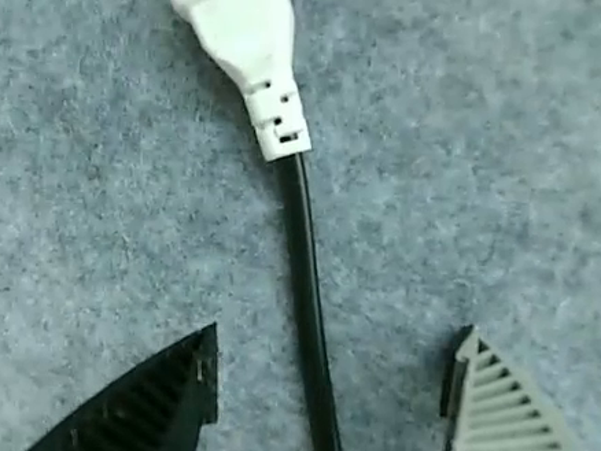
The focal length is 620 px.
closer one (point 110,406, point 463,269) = point 110,406
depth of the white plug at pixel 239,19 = 126 millimetres
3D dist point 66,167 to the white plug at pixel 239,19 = 55 millimetres
